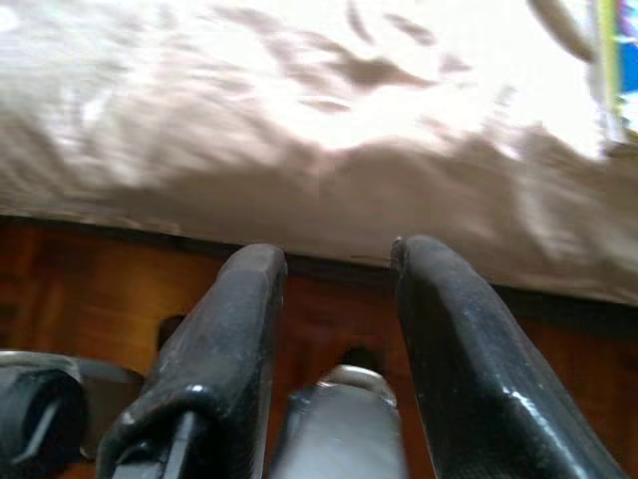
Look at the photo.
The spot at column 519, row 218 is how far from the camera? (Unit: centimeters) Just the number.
32.2

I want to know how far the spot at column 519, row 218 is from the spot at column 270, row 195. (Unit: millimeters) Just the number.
207

